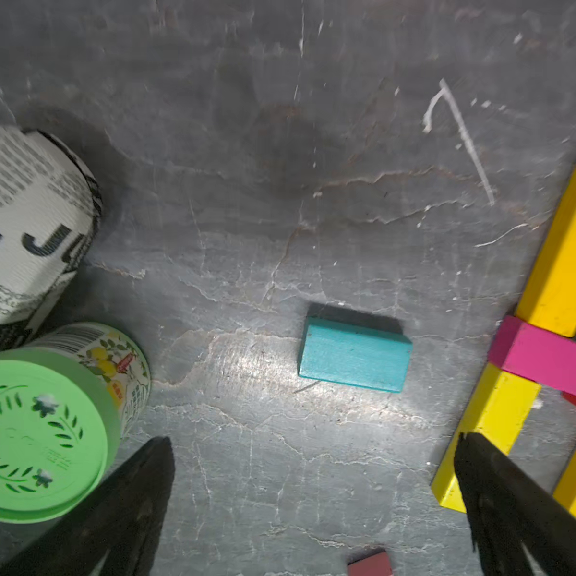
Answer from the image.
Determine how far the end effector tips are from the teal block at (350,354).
Estimated at 84 mm.
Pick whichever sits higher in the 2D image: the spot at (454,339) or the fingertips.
In the 2D image, the spot at (454,339) appears higher than the fingertips.
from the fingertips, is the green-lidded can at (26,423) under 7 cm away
no
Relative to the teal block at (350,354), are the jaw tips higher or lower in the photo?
The jaw tips are lower in the photo.
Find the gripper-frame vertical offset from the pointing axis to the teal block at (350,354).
Shift 27 mm down.
